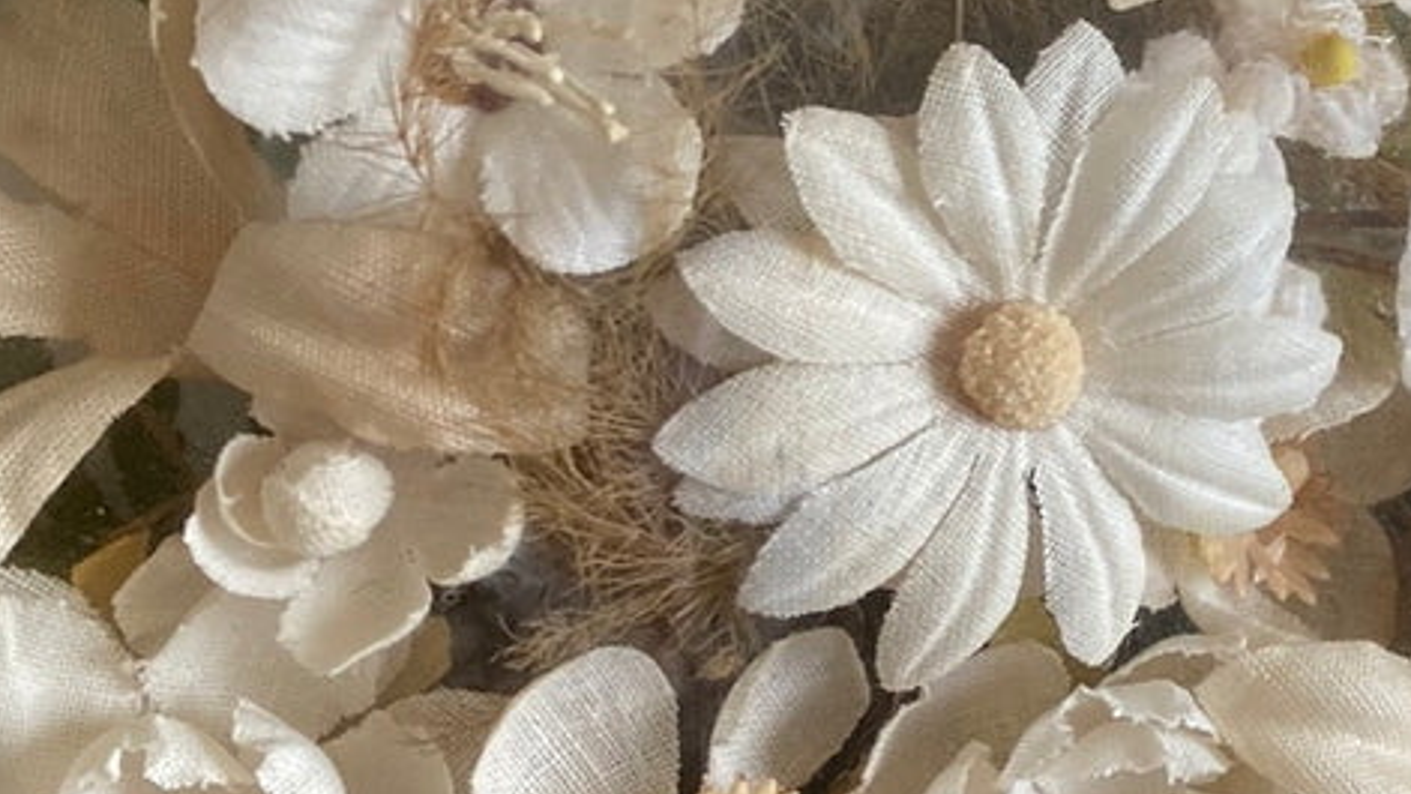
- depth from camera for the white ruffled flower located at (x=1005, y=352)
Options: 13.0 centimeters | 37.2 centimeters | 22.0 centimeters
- 22.0 centimeters
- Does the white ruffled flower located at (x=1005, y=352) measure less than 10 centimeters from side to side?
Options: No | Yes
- Yes
